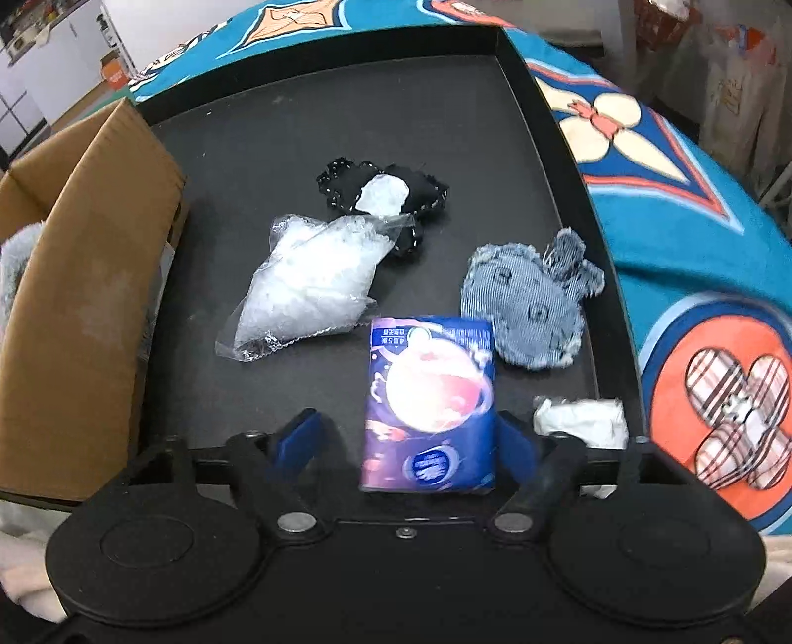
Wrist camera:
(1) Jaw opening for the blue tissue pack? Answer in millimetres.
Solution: 43 mm wide.
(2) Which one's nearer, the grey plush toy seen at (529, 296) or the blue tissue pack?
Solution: The blue tissue pack is closer to the camera.
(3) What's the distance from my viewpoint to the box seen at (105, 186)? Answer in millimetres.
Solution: Estimated at 118 mm.
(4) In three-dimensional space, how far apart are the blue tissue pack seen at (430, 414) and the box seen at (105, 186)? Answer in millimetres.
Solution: The distance is about 173 mm.
